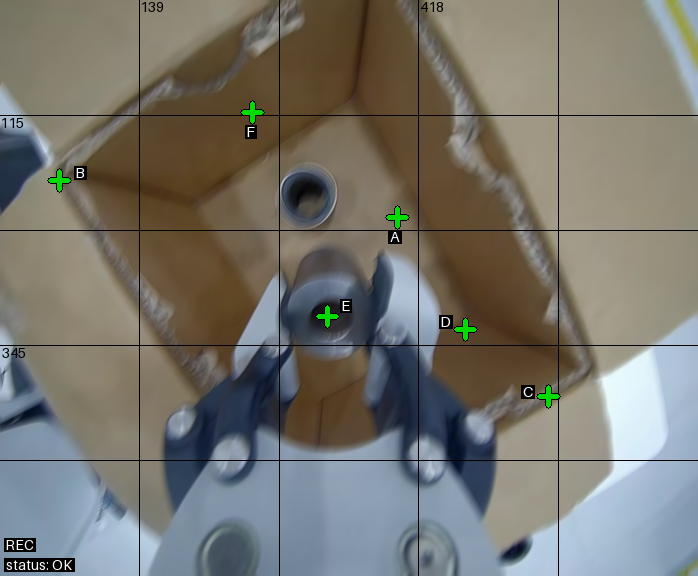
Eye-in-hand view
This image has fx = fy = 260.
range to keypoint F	20.8 centimeters
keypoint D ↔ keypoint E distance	24.1 centimeters
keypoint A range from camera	29.6 centimeters
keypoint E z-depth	10.4 centimeters
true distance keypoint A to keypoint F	17.6 centimeters
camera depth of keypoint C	16.7 centimeters
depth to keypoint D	28.9 centimeters
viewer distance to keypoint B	14.4 centimeters
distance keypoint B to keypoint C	34.2 centimeters
